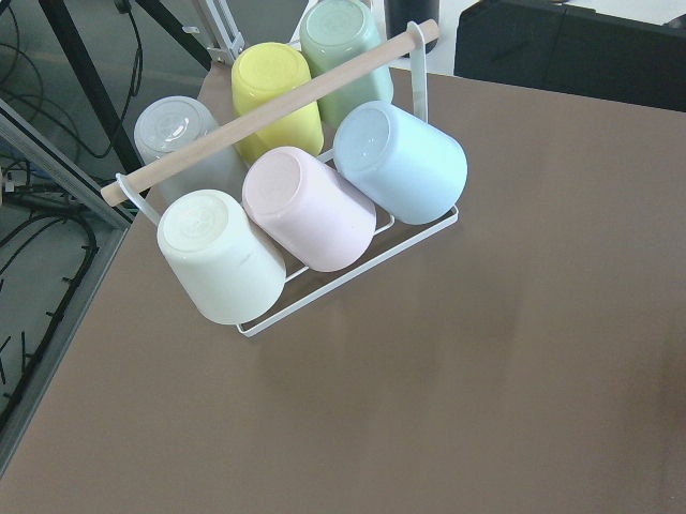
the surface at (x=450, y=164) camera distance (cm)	35.5
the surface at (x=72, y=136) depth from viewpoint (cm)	166.7
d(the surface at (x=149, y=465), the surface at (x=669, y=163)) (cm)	53.4
